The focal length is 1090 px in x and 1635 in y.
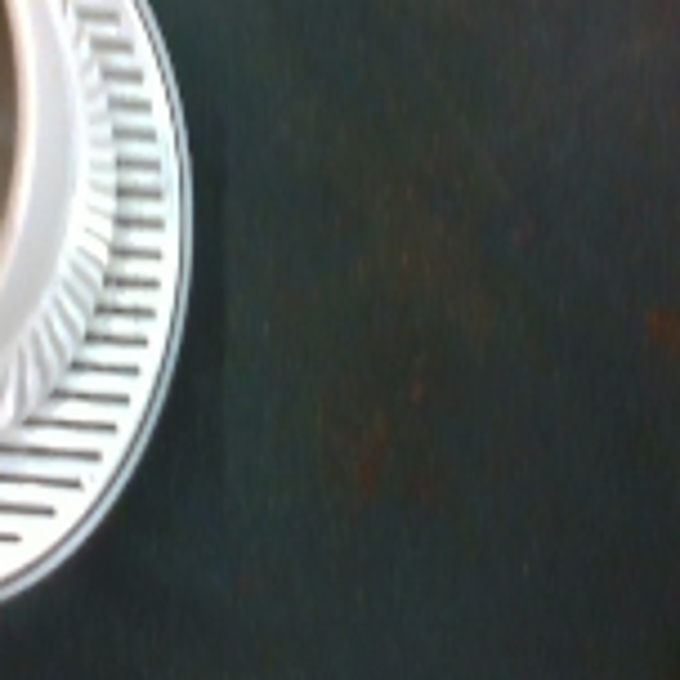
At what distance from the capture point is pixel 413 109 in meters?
0.350

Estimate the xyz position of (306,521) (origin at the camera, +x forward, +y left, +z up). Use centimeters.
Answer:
(34.4, 1.1, -3.8)

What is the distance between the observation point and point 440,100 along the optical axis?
350mm

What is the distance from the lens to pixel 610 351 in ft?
1.147

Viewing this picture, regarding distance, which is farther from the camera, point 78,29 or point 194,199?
point 194,199

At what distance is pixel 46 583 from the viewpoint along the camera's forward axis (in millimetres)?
338

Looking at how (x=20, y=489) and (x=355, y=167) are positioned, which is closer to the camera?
(x=20, y=489)

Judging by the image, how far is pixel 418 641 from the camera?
0.344 m

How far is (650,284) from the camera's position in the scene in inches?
13.81

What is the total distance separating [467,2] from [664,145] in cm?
6.9

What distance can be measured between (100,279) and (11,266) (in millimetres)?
79

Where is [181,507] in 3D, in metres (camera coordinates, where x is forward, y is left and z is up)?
(0.342, 0.050, -0.035)

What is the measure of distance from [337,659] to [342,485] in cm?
3.6

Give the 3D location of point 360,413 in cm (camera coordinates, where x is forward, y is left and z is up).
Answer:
(34.6, -0.6, -1.6)

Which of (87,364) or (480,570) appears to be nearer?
(87,364)

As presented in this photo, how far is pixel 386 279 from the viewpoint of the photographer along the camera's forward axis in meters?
0.348

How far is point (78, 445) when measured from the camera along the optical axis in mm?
318

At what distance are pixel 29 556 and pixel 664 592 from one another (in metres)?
0.193

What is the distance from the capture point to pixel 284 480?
0.344 meters

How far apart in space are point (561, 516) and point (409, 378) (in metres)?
0.055

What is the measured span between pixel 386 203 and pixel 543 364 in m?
0.060
